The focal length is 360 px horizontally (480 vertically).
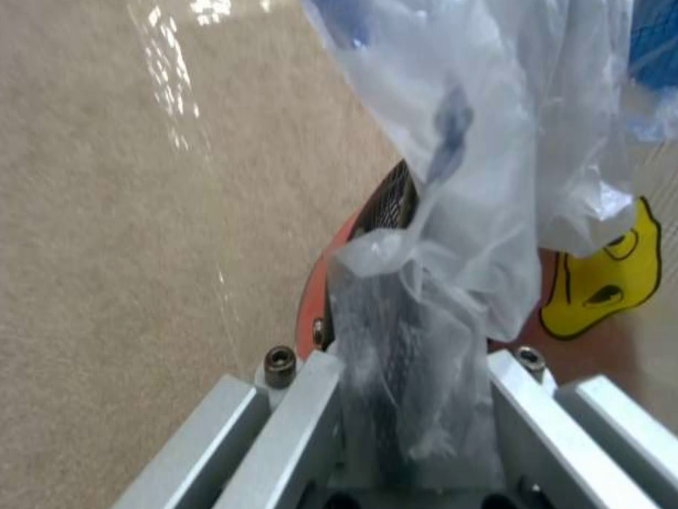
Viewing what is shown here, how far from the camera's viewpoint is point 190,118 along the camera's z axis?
449 millimetres

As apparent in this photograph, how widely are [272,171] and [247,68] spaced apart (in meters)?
0.12

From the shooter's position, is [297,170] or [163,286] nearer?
[163,286]

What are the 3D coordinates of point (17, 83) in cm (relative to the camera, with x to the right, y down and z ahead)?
(-36.5, -14.6, 41.4)

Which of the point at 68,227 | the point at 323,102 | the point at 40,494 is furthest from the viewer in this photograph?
the point at 323,102

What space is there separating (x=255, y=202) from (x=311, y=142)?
100 millimetres

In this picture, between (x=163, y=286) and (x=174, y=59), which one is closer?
(x=163, y=286)

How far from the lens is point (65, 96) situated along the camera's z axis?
42.2cm

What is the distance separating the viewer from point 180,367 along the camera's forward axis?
368 mm

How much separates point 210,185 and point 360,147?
0.20 m

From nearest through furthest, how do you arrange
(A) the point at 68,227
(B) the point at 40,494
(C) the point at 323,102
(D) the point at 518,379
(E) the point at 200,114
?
(D) the point at 518,379 < (B) the point at 40,494 < (A) the point at 68,227 < (E) the point at 200,114 < (C) the point at 323,102

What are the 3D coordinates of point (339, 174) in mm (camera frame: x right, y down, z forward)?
(1, -78, 476)

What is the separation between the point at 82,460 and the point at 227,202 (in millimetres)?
234

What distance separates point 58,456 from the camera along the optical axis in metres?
0.33

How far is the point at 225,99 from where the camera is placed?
46.9cm

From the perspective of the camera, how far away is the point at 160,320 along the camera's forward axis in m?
0.38

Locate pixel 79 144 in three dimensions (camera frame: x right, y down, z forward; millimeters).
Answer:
(-293, -93, 410)

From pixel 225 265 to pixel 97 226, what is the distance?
137 millimetres

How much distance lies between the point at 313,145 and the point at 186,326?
0.23 meters

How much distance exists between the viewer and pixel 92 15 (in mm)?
461

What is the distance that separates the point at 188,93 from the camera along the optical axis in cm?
45.9

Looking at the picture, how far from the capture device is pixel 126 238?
1.286 ft

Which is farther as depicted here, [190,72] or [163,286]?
[190,72]
